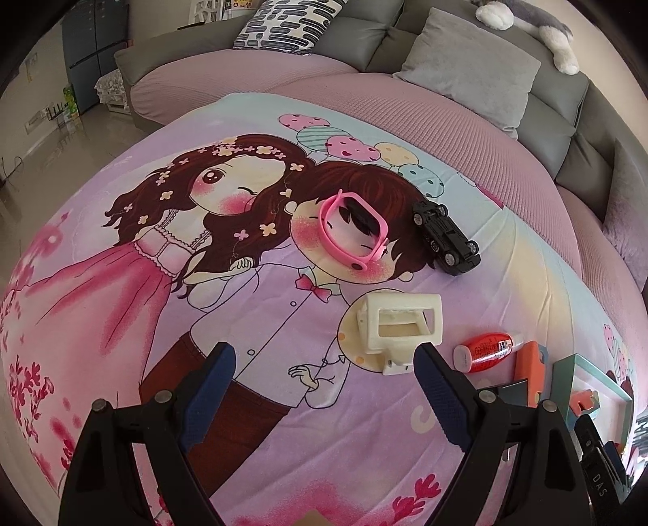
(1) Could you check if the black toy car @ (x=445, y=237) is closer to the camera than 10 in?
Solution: yes
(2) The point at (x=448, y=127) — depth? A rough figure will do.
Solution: Maybe 15 in.
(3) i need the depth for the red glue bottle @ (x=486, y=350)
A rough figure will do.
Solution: Its depth is about 6 in.
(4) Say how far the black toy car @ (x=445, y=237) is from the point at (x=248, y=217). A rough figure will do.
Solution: My estimate is 6 in.
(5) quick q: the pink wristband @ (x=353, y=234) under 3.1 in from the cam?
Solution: no
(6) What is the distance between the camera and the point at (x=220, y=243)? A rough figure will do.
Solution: Roughly 7 in from the viewpoint.
